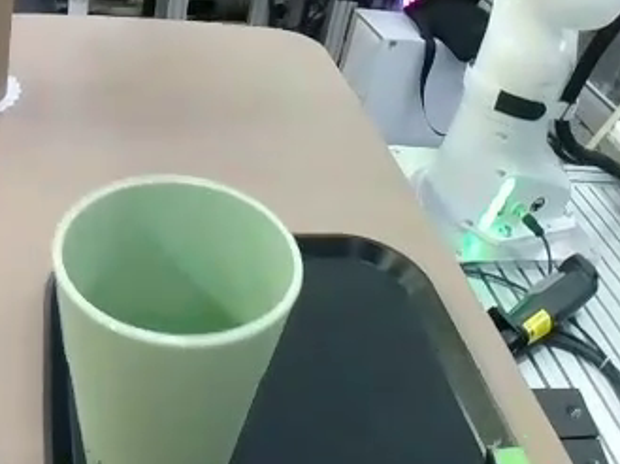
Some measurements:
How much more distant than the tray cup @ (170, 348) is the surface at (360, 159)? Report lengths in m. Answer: 0.414 metres
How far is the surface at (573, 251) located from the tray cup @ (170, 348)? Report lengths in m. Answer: 0.718 metres
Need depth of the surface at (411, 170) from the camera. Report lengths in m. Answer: 0.880 metres
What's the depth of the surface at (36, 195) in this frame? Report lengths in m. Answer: 0.484 metres
